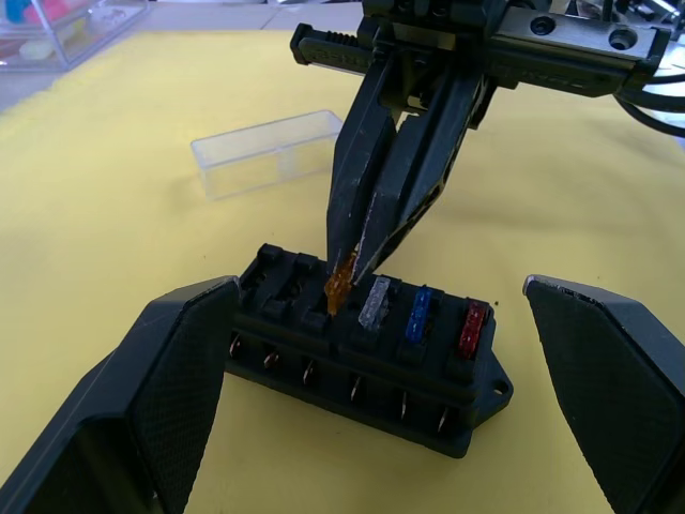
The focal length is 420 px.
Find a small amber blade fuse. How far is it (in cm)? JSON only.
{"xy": [339, 287], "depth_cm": 12.7}
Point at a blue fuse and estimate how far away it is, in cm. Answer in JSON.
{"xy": [417, 313], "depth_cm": 13.5}
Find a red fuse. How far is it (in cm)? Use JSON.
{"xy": [471, 329], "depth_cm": 13.1}
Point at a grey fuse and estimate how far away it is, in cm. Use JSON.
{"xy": [374, 303], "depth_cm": 13.9}
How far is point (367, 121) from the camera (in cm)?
12.6
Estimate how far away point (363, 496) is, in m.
0.129
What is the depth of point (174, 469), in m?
0.067
